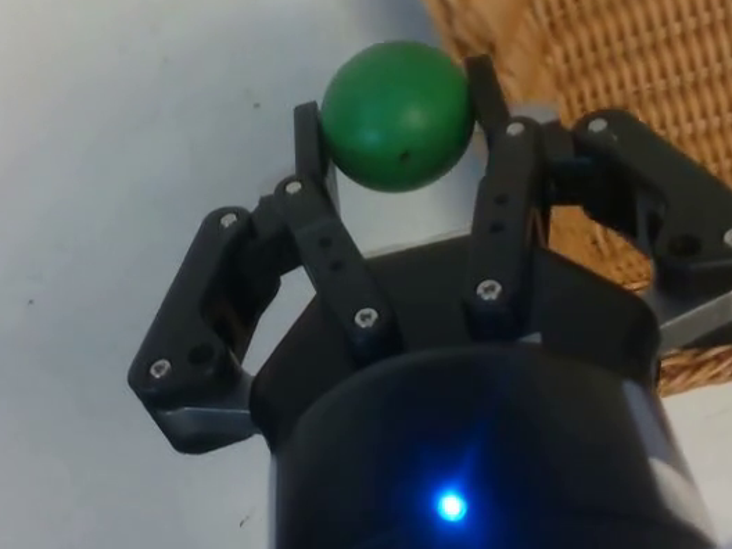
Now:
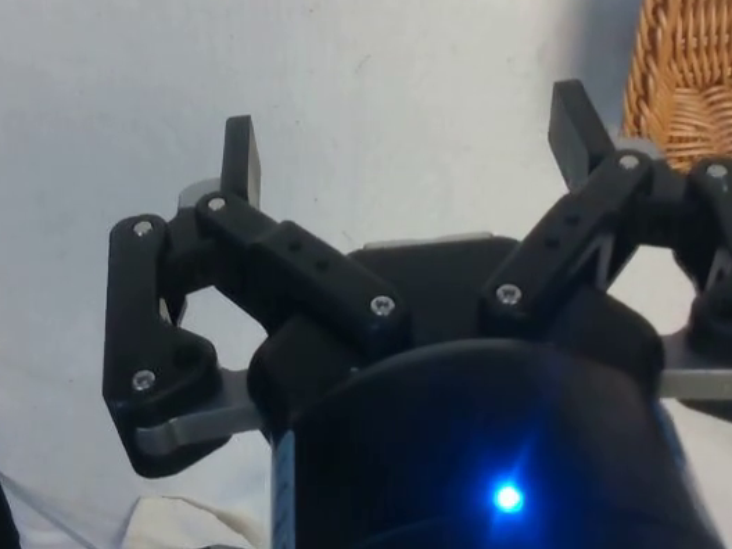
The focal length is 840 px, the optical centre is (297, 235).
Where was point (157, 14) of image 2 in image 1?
[74, 339]
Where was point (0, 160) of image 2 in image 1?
out of view
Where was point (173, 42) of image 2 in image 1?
[99, 357]
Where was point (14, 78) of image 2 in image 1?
out of view
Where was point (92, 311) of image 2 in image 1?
out of view
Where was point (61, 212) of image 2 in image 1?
[60, 514]
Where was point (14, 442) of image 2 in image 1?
out of view
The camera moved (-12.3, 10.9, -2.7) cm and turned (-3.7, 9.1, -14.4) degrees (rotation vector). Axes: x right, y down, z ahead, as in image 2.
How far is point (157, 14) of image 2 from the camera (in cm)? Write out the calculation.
In image 1: (74, 339)
Lens distortion: small
With the camera's turn undone = (74, 339) rotated by (3.7, -9.1, 14.4) degrees = (-87, 210)
Disparity in x = -87 - 157 = -244 px
Pixels from centre = -87 - 297 = -384 px
Depth = (focal length × move right - pixels from centre × move ahead) / disparity = (840 × (-12.3) - (-384) × (-2.7)) / (-244) = (-10332 - 1036.8) / (-244) = -11368.8 / (-244) = 46.6 cm
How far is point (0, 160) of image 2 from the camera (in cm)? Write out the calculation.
In image 1: out of view, so can't triangulate
Depth by eye ≈ 53.5 cm
